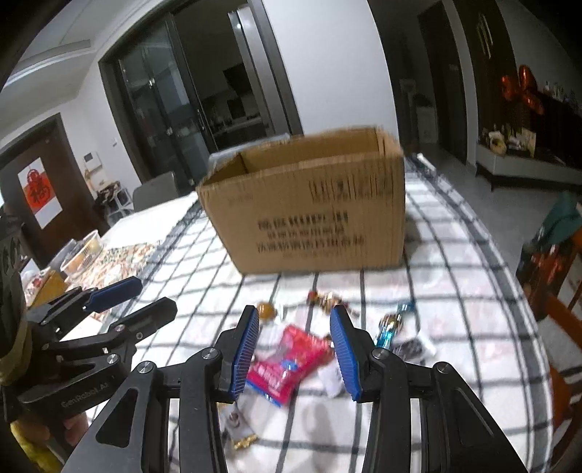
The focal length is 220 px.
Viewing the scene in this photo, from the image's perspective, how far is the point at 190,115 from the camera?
1.361 m

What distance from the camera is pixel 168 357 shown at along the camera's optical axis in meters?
0.245

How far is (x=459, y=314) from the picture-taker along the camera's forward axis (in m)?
0.190

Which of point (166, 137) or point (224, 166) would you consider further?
point (166, 137)

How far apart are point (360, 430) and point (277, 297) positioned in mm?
191

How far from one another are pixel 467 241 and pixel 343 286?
206mm

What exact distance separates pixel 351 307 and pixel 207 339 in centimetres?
18.4

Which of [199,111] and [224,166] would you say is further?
[199,111]

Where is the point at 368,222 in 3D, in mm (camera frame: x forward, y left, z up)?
(229, -79, 30)

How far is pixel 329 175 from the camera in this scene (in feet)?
0.662

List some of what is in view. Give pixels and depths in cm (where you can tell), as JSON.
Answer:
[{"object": "clear container", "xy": [84, 251]}, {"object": "blue-wrapped candy", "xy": [389, 328], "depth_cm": 19.6}, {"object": "pink-red bag", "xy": [287, 364], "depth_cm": 18.9}]

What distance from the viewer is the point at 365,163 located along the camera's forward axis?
186mm

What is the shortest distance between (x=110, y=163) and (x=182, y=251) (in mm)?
2166

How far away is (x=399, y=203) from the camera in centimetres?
20.6

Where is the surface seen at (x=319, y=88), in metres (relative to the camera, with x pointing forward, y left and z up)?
(1.063, -0.145, 0.949)

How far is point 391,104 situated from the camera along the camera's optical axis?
40.63 inches

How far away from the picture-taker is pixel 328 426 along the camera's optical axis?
0.151m

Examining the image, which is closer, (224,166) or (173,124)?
(224,166)
